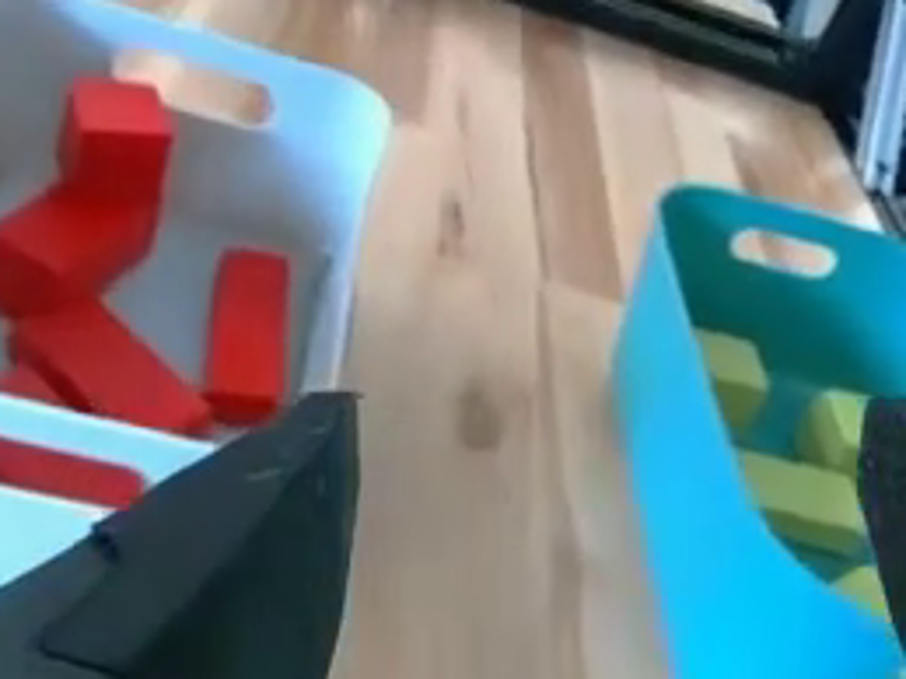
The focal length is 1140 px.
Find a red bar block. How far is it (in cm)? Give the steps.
Position in the image: (113, 152)
Opposite edges: (105, 199), (125, 85)
Apparent size = sqrt((125 - 105)^2 + (199 - 85)^2) = 116 px
Physical size: about 3.8 cm
Distance = focal length * physical size / apparent size = 1140 * 3.8 / 116 = 37.3 cm
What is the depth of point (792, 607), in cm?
29.4
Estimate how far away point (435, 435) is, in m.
0.394
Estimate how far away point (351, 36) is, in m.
0.616
